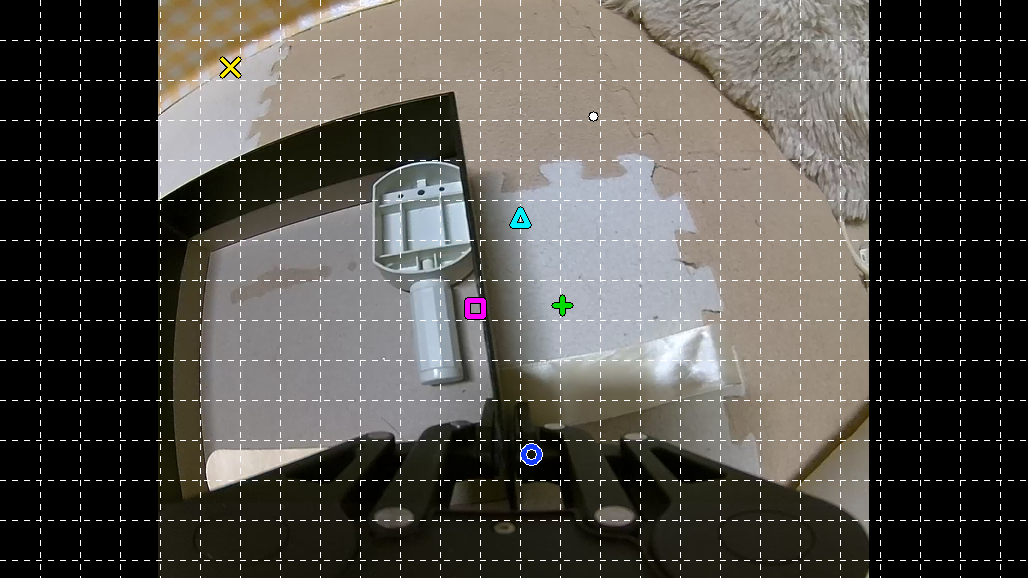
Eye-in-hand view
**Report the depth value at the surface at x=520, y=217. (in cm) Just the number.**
20.3

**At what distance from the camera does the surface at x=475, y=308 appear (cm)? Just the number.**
18.3

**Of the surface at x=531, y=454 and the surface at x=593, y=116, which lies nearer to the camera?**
surface at x=531, y=454

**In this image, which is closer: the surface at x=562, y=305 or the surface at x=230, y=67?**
surface at x=562, y=305

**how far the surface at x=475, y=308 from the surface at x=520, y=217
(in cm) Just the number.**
5.7

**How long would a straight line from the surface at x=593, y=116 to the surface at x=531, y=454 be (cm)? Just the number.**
21.8

